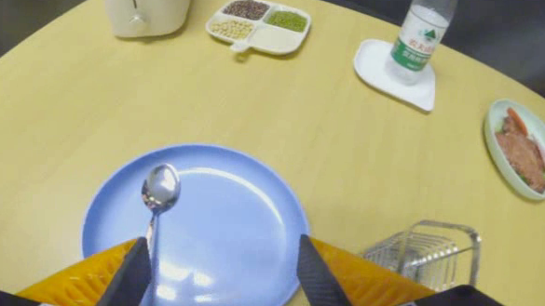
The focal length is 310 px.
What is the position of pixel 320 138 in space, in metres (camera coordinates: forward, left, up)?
(0.363, -0.058, 0.020)

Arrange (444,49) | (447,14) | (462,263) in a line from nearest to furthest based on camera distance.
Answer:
(462,263)
(447,14)
(444,49)

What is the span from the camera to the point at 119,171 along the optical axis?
10.46 inches

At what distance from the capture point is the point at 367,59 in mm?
451

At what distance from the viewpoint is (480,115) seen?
0.415m

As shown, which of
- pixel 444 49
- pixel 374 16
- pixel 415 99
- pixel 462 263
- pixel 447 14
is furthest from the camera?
pixel 374 16

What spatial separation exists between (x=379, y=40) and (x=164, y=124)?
1.305 ft

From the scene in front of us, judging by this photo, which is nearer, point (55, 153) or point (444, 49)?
point (55, 153)

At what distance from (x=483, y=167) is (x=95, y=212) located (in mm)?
481

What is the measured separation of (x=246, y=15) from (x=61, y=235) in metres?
0.468

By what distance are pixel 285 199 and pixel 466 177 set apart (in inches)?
10.12

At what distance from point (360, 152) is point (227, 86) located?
19.7 centimetres

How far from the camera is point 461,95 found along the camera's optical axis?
43.7cm

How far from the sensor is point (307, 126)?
1.216 feet

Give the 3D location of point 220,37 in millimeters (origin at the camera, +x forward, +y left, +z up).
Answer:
(427, 76, 200)

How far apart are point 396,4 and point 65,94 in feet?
2.181

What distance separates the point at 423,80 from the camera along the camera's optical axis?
1.430ft

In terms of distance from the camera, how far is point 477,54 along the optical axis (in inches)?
21.31

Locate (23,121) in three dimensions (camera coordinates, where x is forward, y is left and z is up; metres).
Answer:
(0.316, 0.339, 0.041)

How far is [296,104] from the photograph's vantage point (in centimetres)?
38.8

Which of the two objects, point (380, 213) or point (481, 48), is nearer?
point (380, 213)

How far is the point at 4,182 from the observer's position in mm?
265

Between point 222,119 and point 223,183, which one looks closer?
point 223,183
